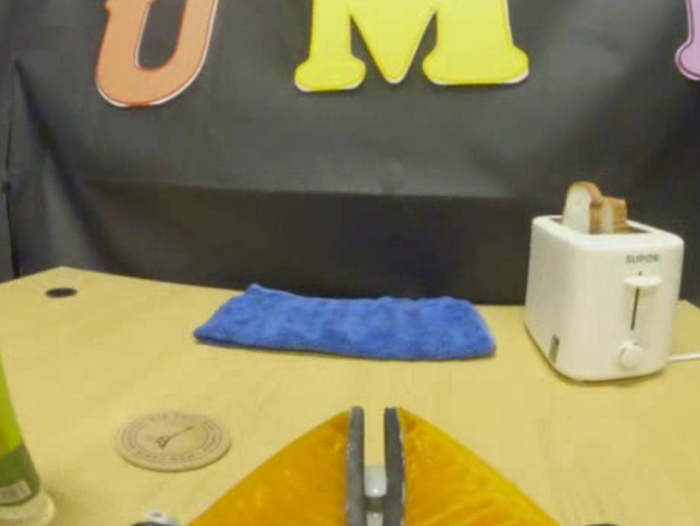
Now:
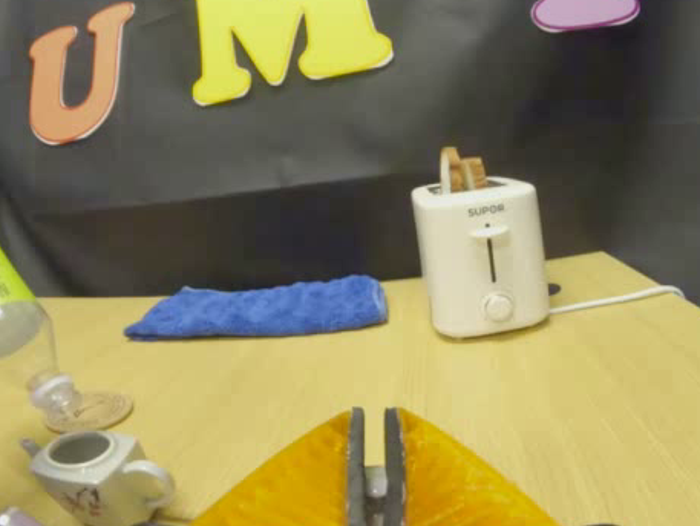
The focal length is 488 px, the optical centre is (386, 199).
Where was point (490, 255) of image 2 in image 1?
[635, 303]
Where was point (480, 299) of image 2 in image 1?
[615, 346]
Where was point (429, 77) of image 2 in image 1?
[562, 103]
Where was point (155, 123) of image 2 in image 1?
[245, 101]
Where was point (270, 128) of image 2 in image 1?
[380, 128]
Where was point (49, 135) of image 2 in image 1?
[117, 95]
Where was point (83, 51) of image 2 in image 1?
[169, 11]
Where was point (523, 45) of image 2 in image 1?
[661, 86]
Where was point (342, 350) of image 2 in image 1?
[453, 381]
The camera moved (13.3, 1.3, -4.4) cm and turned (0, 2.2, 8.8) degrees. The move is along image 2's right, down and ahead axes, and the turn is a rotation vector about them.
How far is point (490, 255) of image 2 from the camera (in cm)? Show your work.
Match in image 1: (635, 303)
Lens distortion: too large to triangulate
Depth by eye ≈ 46.6 cm
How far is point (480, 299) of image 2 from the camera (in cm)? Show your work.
Match in image 1: (615, 346)
Lens distortion: too large to triangulate
Depth by eye ≈ 47.1 cm
